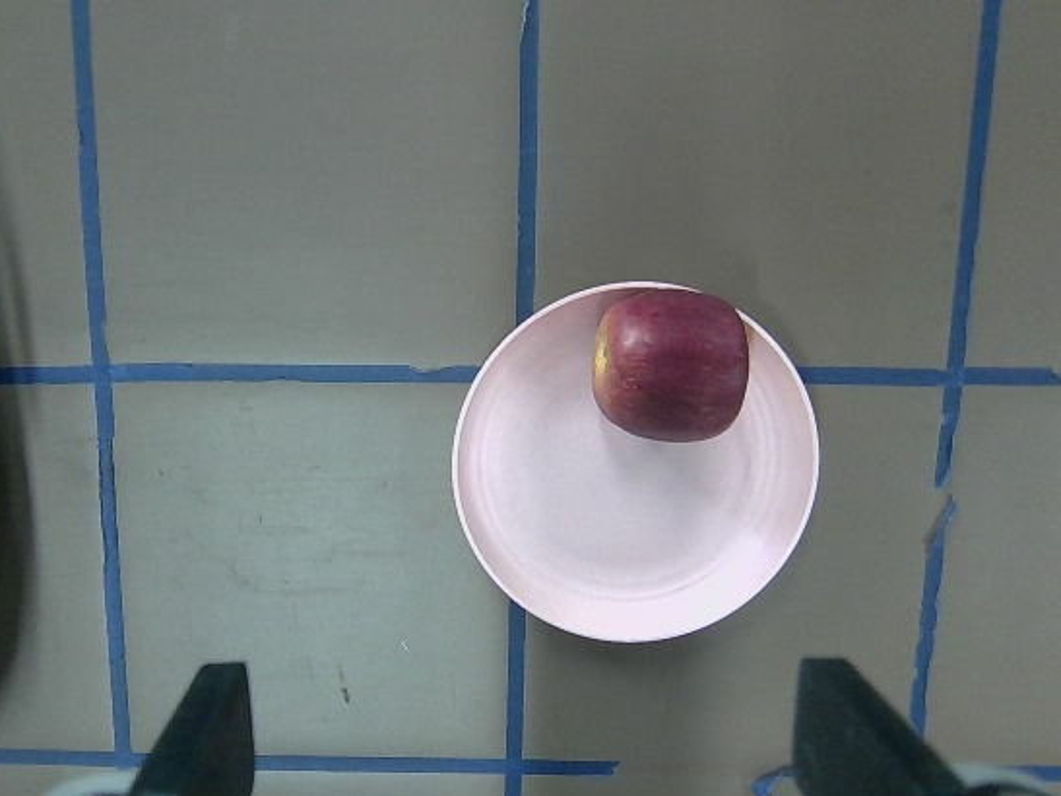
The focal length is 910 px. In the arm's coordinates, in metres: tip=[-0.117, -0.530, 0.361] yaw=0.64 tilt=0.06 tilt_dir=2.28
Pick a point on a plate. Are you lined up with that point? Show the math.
Plate: pixel (635, 556)
Going straight down, the gripper lands at: (494, 440)
Gap right in the image ≈ 0.080 m
Gap up in the image ≈ -0.070 m
Image right, in the arm's axes = (cos(yaw), sin(yaw)) = (cos(0.64), sin(0.64)) = (0.802, 0.597)
Image up, in the arm's axes = (-sin(yaw), cos(yaw)) = (-0.597, 0.802)
Move = gap right × image right + gap up × image up = 0.080 × (0.802, 0.597) + (-0.070) × (-0.597, 0.802) = (0.106, -0.008) m
Target = tip + move = (-0.117, -0.530) + (0.106, -0.008) = (-0.011, -0.538) m
Distance to move = √(0.106² + (-0.008)²) = 0.106 m
Lined up (within 0.02 m)? 0.106 ≥ 0.02, so no
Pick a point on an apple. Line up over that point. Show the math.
Apple: pixel (668, 364)
Going straight down, the gripper lands at: (494, 440)
Gap right in the image ≈ 0.081 m
Gap up in the image ≈ 0.044 m
Image right, in the arm's axes = (cos(yaw), sin(yaw)) = (cos(0.64), sin(0.64)) = (0.802, 0.597)
Image up, in the arm's axes = (-sin(yaw), cos(yaw)) = (-0.597, 0.802)
Move = gap right × image right + gap up × image up = 0.081 × (0.802, 0.597) + 0.044 × (-0.597, 0.802) = (0.039, 0.084) m
Target = tip + move = (-0.117, -0.530) + (0.039, 0.084) = (-0.078, -0.446) m
Distance to move = √(0.039² + 0.084²) = 0.093 m
Lined up to begin with (within 0.02 m)? 0.093 ≥ 0.02, so no
